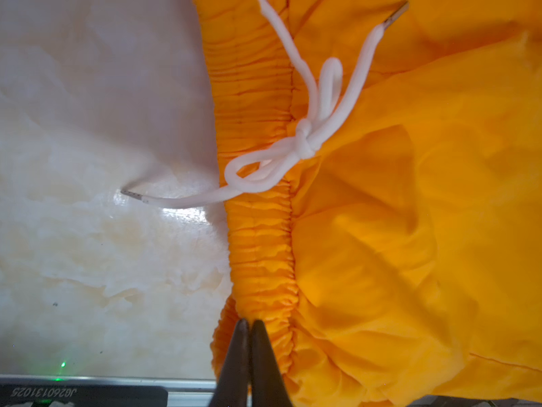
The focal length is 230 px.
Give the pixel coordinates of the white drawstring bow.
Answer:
(301,141)

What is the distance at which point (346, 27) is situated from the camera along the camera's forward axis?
11.7cm

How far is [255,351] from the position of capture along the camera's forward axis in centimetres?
7.4

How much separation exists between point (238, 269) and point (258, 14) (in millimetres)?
109

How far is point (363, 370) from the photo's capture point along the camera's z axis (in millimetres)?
140

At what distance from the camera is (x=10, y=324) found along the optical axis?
147 mm

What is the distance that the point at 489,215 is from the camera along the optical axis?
20.6 cm

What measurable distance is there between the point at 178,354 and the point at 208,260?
0.332 ft

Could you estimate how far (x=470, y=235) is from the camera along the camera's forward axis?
0.696 ft

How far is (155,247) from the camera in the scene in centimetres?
15.5

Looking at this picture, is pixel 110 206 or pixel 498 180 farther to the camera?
pixel 498 180

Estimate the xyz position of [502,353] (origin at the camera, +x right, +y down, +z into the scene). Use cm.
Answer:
(24.3, 14.8, 26.6)

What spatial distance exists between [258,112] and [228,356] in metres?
0.095

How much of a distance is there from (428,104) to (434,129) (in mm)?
21

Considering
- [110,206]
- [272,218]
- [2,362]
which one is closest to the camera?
[272,218]

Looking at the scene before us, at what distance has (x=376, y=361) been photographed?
143 millimetres

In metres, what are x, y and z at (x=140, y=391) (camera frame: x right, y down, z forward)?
(-0.123, 0.164, 0.201)

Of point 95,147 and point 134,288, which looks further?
point 134,288

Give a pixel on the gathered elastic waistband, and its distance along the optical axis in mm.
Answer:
(259, 246), 108 mm
